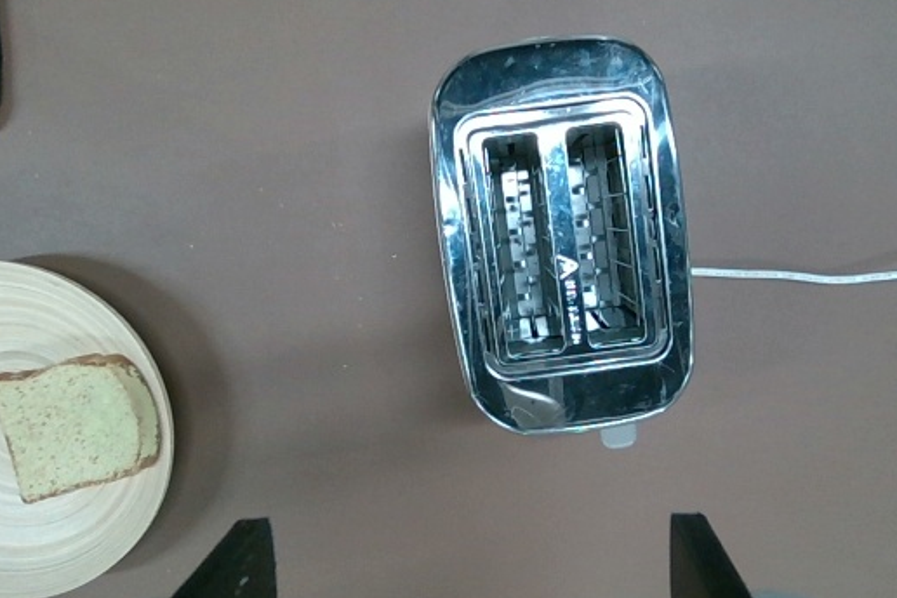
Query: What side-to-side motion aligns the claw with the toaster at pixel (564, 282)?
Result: Right: 43 millimetres.
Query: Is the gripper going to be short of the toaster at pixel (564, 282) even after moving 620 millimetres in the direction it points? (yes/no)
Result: No.
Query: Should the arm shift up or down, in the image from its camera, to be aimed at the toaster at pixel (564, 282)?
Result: Up.
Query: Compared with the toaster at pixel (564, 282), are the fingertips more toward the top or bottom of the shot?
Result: Bottom.
